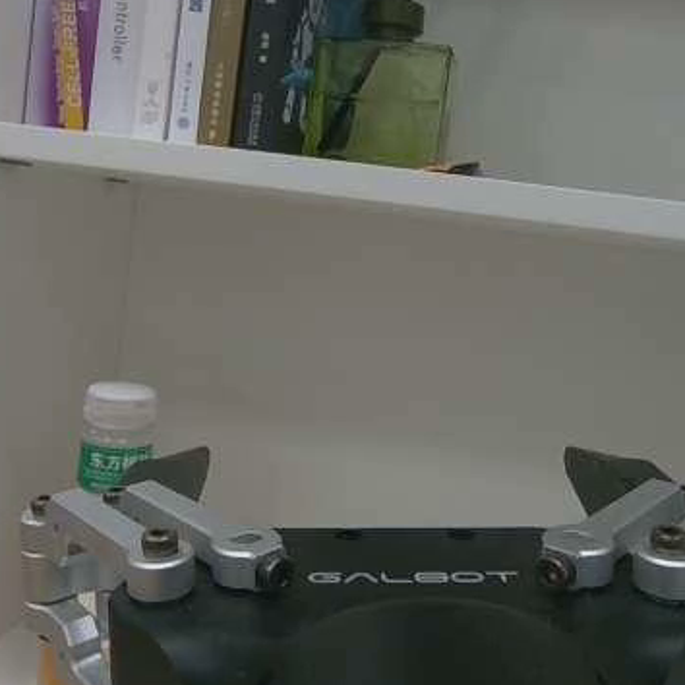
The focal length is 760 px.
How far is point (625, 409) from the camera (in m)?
0.600
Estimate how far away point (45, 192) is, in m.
0.507
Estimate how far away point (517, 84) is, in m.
0.600
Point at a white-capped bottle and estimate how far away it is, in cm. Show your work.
Pixel: (120, 411)
Edge pixels: (83, 434), (152, 440)
Size in the image = sqrt((152 - 83)**2 + (440 - 434)**2) = 69 px
Real size ~ 3.9 cm
Distance from the camera = focal length * real size / size in the image = 760 * 3.9 / 69 = 43.0 cm
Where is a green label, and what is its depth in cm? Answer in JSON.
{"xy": [103, 465], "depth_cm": 42.8}
